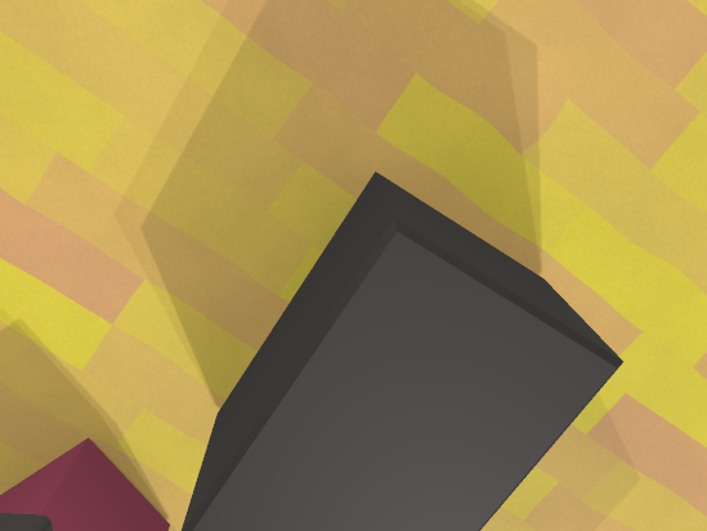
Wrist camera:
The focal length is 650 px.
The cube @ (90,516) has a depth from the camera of 156mm.
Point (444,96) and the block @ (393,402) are 72mm apart.
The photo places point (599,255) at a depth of 162mm.
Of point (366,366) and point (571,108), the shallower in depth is point (366,366).
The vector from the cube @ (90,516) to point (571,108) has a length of 150mm.
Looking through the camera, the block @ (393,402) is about 118mm away.
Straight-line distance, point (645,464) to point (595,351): 85mm.
